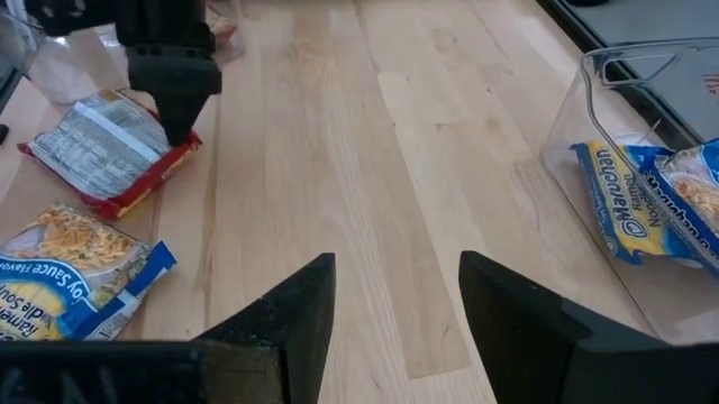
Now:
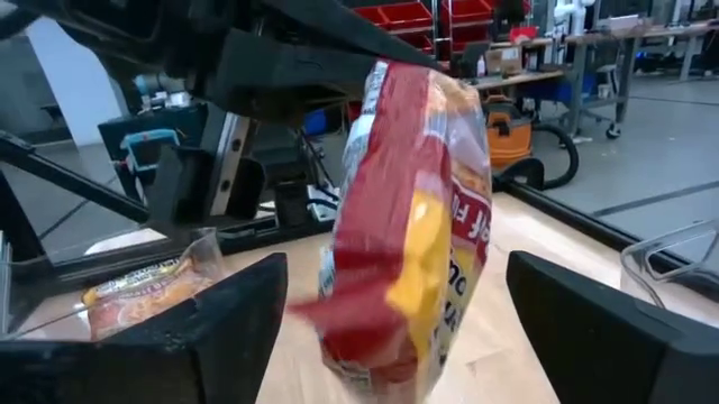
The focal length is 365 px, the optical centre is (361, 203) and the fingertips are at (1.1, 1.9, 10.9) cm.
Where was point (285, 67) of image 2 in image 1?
out of view
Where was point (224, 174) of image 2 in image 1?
out of view
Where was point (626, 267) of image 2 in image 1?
[582, 67]
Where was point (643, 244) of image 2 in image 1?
[607, 50]
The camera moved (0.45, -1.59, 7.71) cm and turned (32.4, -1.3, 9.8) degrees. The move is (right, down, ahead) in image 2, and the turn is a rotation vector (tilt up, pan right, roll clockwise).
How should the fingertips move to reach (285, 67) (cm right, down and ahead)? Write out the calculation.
Match in image 1: out of view, so can't triangulate
Estimated depth ~ 13.7 cm
Right of the camera = (x - centre x) * depth / focal length = (285 - 361) * 13.7 / 365 = -2.9 cm
Down from the camera = (y - centre y) * depth / focal length = (67 - 203) * 13.7 / 365 = -5.1 cm
Offset = (right, down, depth) - fingertips = (-2.9, -5.1, 13.7) - (1.1, 1.9, 10.9) = (-4.0, -7.0, 2.8) cm
Would the fingertips close on that exact spot? no
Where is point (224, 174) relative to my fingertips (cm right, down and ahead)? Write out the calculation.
Match in image 1: out of view, so can't triangulate
Estimated depth ~ 16.7 cm
Right of the camera = (x - centre x) * depth / focal length = (224 - 361) * 16.7 / 365 = -6.3 cm
Down from the camera = (y - centre y) * depth / focal length = (174 - 203) * 16.7 / 365 = -1.3 cm
Offset = (right, down, depth) - fingertips = (-6.3, -1.3, 16.7) - (1.1, 1.9, 10.9) = (-7.4, -3.2, 5.8) cm
Would the fingertips close on that exact spot? no
